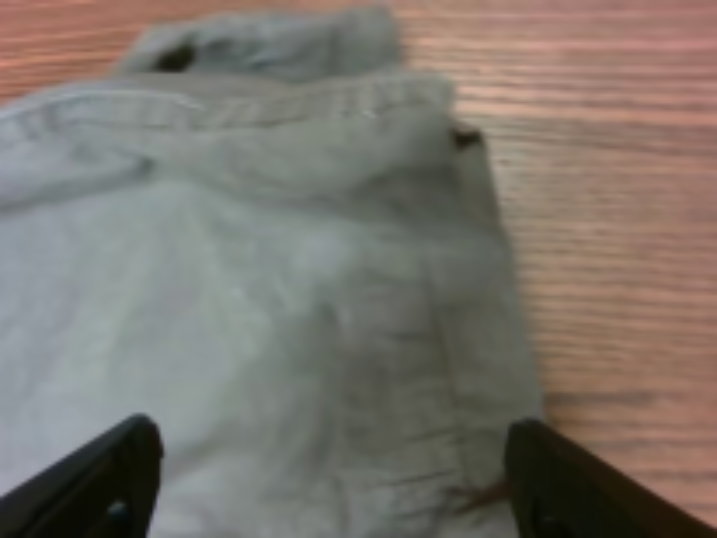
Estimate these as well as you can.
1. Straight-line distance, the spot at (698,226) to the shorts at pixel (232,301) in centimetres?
roughly 16.5 centimetres
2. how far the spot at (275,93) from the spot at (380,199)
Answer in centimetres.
roughly 5.6 centimetres
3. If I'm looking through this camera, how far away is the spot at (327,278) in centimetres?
roughly 18.0 centimetres
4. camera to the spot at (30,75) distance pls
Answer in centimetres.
roughly 19.7 centimetres
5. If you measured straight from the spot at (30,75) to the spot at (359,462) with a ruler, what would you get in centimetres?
roughly 21.0 centimetres
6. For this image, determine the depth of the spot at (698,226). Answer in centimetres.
roughly 16.4 centimetres
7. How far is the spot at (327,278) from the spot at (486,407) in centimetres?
roughly 7.2 centimetres
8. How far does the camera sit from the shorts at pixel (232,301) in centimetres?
roughly 18.8 centimetres
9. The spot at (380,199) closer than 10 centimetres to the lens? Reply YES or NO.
NO
